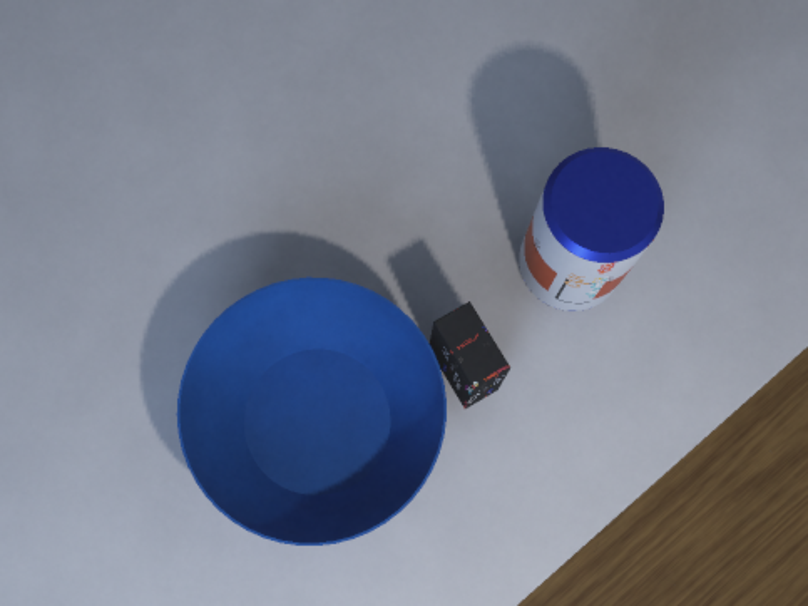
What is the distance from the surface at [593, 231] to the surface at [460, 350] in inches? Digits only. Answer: 4
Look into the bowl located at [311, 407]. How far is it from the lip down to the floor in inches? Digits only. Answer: 2
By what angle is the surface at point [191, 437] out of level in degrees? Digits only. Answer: 69
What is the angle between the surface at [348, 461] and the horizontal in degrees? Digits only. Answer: 0
